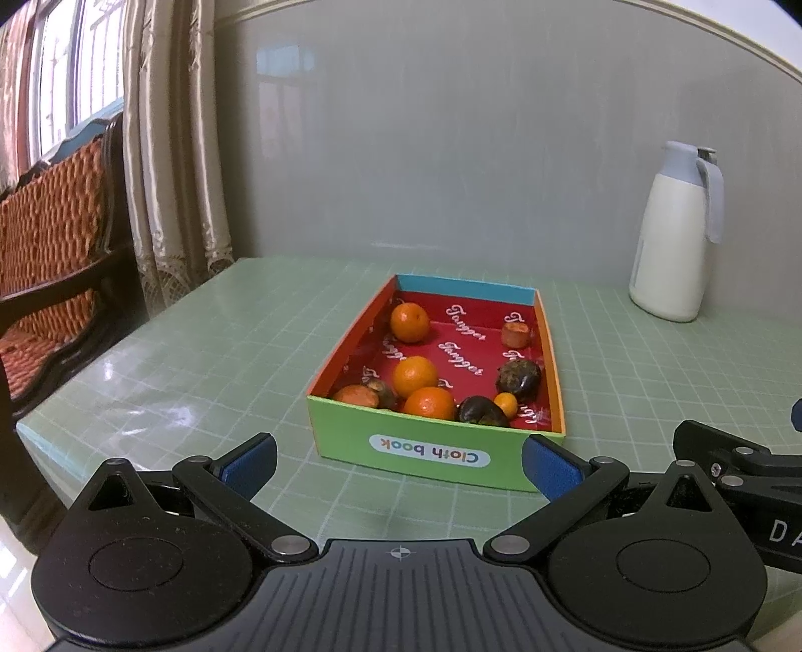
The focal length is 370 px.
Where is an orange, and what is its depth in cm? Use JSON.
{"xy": [407, 320], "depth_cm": 37.0}
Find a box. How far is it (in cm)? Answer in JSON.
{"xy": [469, 313], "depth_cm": 41.4}
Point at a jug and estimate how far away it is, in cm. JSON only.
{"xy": [683, 218], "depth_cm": 37.1}
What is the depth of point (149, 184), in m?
0.517
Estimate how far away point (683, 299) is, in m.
0.418
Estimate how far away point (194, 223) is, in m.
0.625
